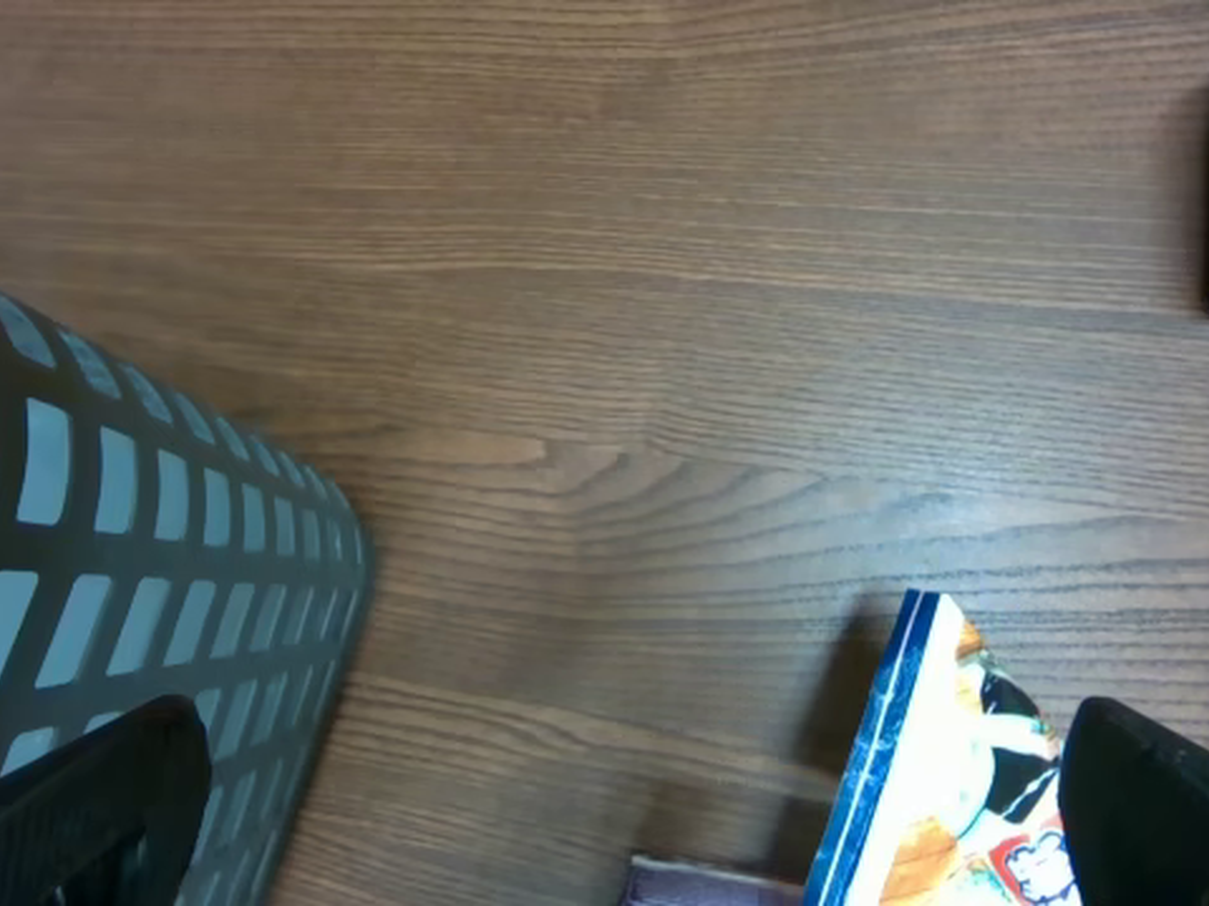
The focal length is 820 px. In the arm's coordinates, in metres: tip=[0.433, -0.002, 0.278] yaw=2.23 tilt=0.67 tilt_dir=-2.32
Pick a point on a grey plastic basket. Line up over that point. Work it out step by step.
Grey plastic basket: pixel (89, 554)
Spot straight below the gripper: (694, 657)
Offset right in the image: about -0.129 m
Offset up in the image: about 0.028 m
Image right, in the arm's axes = (cos(yaw), sin(yaw)) = (cos(2.23), sin(2.23)) = (-0.612, 0.790)
Image up, in the arm's axes = (-sin(yaw), cos(yaw)) = (-0.790, -0.612)
Move = offset right * image right + offset up * image up = -0.129 * (-0.612, 0.790) + 0.028 * (-0.790, -0.612) = (0.057, -0.119) m
Target = tip + move = (0.433, -0.002) + (0.057, -0.119) = (0.490, -0.121) m
Distance to move = sqrt(0.057^2 + (-0.119)^2) = 0.132 m
Lined up before moving (within 0.02 m)? 0.132 >= 0.02, so no
